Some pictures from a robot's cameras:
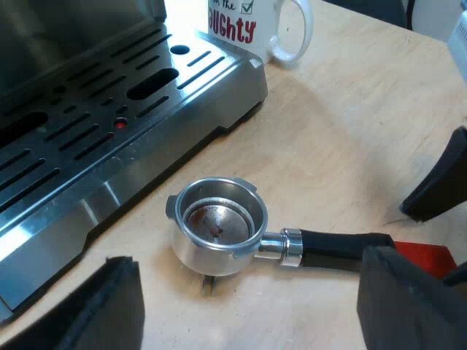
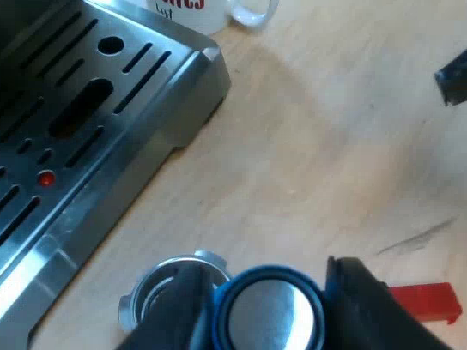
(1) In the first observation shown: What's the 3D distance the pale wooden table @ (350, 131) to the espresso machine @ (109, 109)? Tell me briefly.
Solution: I get 231 mm.
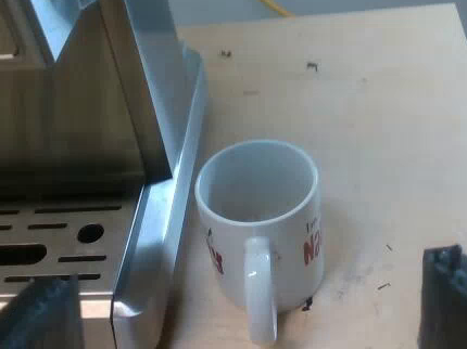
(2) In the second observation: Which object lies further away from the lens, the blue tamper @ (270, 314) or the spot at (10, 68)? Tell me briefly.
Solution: The spot at (10, 68) sits farther back.
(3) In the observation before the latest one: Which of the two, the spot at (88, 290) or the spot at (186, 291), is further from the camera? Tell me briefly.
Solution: The farther one is the spot at (88, 290).
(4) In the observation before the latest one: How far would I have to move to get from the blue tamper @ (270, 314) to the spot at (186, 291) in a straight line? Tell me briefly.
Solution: Roughly 18 mm in a straight line.
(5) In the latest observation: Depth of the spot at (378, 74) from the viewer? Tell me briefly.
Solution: 666 mm from the camera.
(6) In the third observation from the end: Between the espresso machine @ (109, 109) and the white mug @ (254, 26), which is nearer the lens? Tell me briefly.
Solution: The espresso machine is nearer the lens.
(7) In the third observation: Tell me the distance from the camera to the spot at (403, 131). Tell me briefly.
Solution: The depth is 595 mm.
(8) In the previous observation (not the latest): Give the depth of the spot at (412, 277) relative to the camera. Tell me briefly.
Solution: It's 348 mm away.
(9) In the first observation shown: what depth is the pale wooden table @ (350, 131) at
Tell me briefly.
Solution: That's 439 mm.
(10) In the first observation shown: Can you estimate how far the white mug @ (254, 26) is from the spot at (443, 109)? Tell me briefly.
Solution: Straight line: 218 mm.
